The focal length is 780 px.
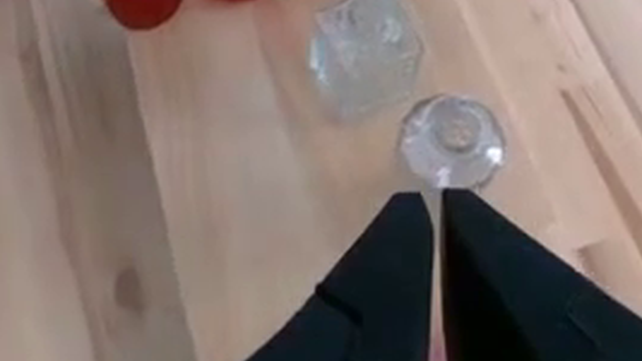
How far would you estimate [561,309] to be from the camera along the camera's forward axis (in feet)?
0.233

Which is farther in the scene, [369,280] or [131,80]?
[131,80]

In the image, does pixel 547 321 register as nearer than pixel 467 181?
Yes

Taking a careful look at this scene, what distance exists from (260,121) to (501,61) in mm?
195

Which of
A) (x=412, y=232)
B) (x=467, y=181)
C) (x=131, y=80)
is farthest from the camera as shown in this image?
(x=131, y=80)

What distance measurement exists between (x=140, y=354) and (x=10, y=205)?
13.5 cm

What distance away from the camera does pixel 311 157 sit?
50.6 centimetres

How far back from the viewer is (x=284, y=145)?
20.00 inches

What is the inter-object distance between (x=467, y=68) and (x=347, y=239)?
0.577 feet

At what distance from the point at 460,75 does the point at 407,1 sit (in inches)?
2.92

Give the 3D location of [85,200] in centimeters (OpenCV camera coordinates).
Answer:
(-15.8, 1.2, 54.0)

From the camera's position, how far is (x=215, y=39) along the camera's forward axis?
1.744ft

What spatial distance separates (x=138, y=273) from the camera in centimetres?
52.4

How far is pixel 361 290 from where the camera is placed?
0.075m

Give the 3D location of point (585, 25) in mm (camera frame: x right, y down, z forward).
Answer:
(208, -121, 593)

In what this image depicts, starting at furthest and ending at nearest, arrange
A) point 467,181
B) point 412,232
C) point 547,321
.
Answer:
point 467,181
point 412,232
point 547,321

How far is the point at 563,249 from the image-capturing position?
0.535 meters

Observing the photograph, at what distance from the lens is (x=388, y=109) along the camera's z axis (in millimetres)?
517

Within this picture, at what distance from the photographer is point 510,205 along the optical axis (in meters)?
0.544

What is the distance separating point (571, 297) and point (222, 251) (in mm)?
421

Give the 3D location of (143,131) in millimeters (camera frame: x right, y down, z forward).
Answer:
(-125, -36, 557)

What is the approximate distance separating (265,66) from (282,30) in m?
0.030
